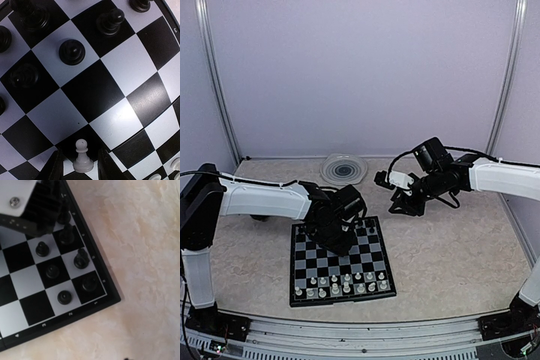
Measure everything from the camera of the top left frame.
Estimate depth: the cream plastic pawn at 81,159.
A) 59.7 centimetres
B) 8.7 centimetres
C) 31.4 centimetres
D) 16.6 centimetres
B)
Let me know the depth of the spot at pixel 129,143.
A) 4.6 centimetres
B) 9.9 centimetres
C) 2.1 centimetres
B)
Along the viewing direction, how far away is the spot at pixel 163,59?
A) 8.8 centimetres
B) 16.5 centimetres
A)
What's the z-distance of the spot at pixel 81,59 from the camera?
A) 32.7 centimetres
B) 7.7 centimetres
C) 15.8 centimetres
B)
